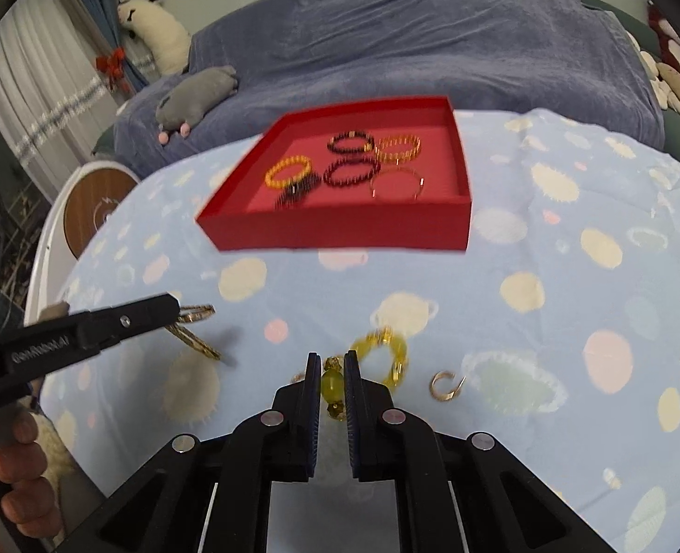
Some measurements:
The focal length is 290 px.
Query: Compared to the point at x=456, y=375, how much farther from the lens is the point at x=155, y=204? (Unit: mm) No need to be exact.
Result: 293
